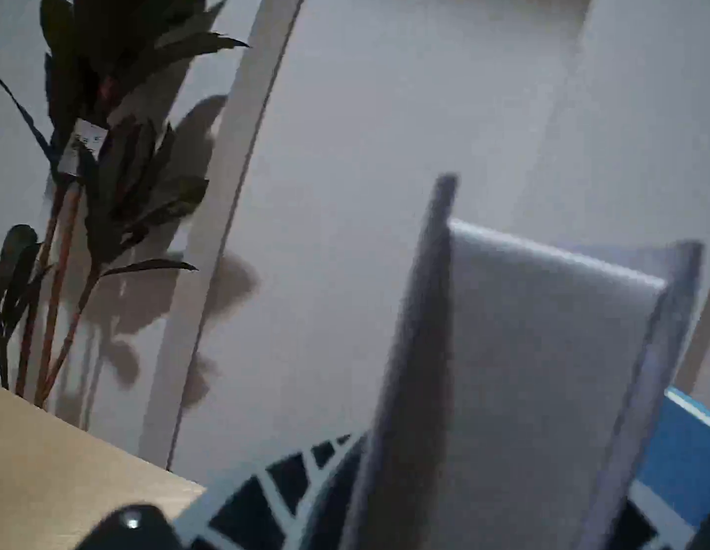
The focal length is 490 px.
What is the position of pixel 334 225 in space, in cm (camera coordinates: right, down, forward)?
(-6.4, -14.5, 141.5)

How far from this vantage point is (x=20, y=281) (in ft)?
3.843

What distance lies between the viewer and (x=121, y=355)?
1357 millimetres

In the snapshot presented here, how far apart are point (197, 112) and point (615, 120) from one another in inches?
41.07

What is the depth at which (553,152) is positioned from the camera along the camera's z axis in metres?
1.099

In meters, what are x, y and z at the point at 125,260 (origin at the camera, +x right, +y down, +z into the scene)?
(-0.620, -0.041, 1.333)

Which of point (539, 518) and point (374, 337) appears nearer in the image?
point (539, 518)

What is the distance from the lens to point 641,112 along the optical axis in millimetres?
1042

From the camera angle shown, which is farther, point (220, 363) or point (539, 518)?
point (220, 363)

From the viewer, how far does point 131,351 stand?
53.15 inches

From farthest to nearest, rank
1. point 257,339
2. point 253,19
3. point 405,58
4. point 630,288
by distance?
point 257,339 > point 405,58 > point 253,19 > point 630,288

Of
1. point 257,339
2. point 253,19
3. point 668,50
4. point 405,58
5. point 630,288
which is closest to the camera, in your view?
point 630,288

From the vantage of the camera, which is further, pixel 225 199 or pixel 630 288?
pixel 225 199

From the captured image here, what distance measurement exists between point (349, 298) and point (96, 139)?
745mm

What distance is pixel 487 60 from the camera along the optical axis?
4.249 feet

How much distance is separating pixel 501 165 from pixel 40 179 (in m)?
1.499

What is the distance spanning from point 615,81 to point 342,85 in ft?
2.422

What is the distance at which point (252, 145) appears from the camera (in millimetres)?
1450

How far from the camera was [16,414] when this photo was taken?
443 mm

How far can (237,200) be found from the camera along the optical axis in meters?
1.475

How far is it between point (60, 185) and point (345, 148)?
724 mm

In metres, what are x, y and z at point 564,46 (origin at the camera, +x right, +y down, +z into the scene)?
(0.564, -0.642, 1.244)

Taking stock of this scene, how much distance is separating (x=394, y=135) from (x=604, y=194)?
59.8 centimetres
